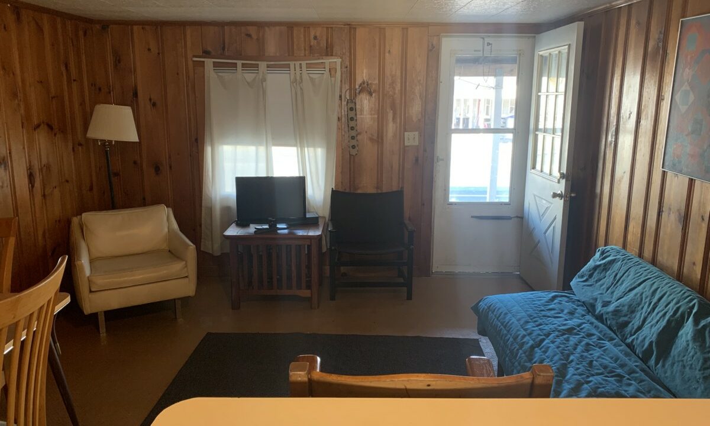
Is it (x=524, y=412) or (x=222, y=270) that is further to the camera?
(x=222, y=270)

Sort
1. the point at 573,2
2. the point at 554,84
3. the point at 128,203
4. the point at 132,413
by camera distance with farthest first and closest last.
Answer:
1. the point at 128,203
2. the point at 554,84
3. the point at 573,2
4. the point at 132,413

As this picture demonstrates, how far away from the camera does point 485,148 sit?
4516mm

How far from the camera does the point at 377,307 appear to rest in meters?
4.02

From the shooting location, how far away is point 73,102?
13.2 feet

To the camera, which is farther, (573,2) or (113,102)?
(113,102)

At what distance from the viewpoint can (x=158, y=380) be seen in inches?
117

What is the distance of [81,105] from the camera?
4121 millimetres

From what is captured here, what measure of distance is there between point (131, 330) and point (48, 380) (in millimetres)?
718

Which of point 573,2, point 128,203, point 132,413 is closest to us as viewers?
point 132,413

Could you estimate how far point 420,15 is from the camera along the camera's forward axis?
381cm

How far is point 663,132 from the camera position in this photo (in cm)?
277

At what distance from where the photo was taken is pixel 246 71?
432cm

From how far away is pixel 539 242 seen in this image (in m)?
4.09

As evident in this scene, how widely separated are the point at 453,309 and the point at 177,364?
2.00 metres

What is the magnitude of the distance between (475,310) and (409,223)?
134 centimetres

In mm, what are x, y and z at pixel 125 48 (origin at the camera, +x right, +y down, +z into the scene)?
(-1869, -1340, 4281)

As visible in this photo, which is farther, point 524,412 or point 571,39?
point 571,39

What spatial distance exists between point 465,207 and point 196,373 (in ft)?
8.66

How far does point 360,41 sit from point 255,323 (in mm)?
2385

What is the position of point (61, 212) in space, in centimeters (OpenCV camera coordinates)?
(-216, 0, 387)

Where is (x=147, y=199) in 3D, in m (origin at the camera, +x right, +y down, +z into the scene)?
(-1.80, -0.12, 4.56)

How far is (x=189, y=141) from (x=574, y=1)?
121 inches
